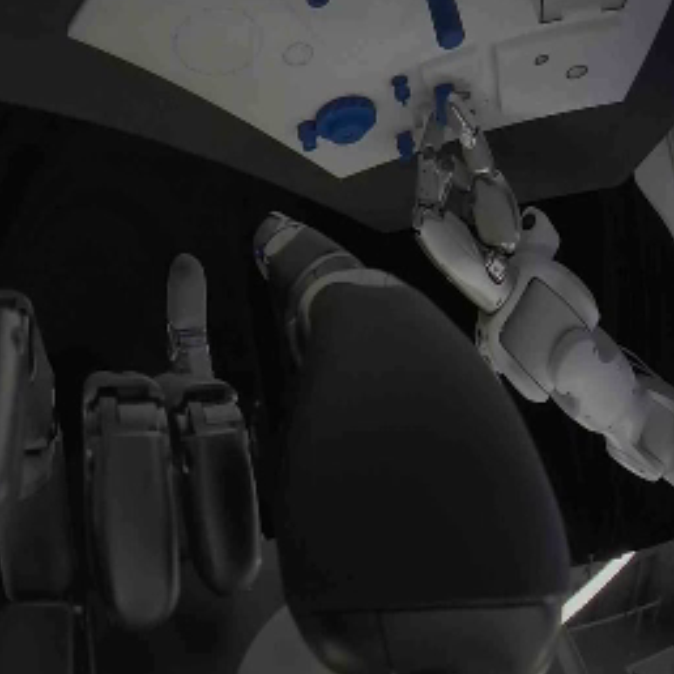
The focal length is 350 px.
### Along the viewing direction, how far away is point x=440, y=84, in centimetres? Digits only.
28.9

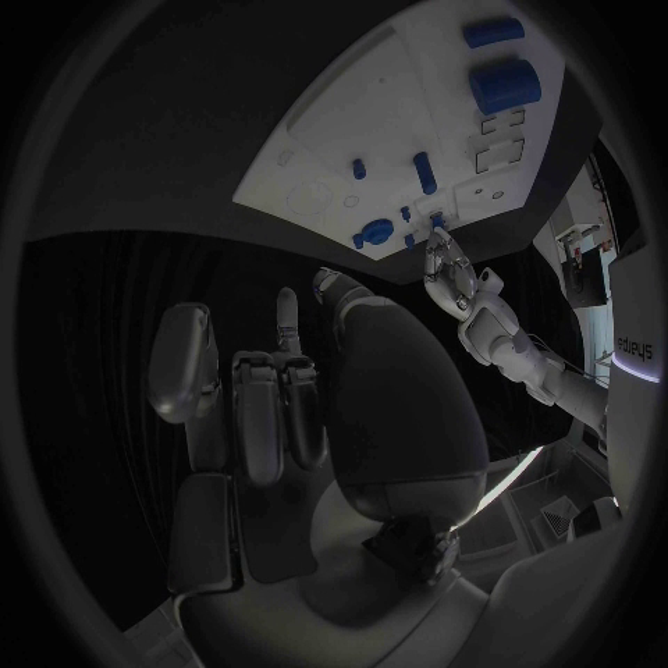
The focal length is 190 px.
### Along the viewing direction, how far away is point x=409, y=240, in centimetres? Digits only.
36.5

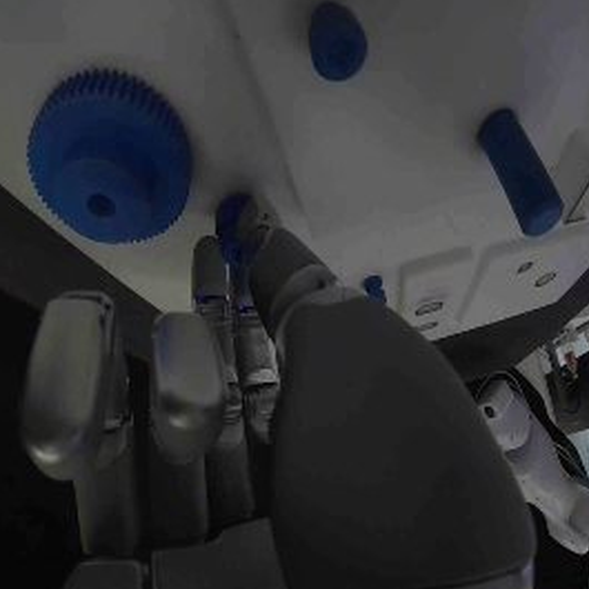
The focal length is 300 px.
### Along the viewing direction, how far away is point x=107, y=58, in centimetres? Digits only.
7.3

